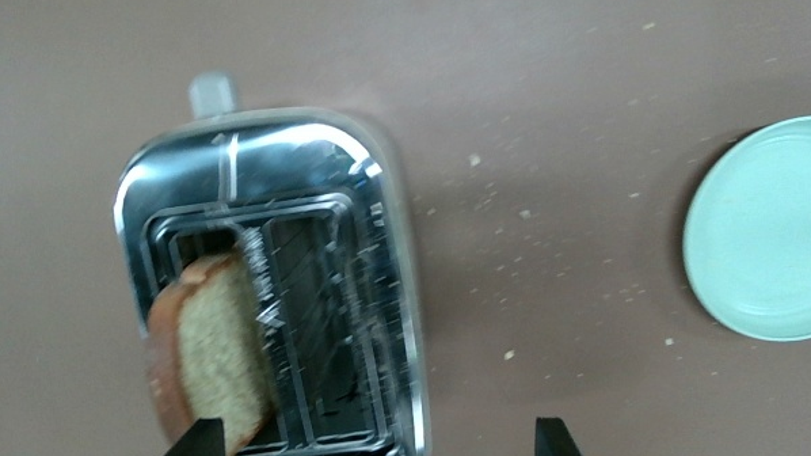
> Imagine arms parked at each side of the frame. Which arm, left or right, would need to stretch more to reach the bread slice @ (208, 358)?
right
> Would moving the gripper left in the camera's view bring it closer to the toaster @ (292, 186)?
yes
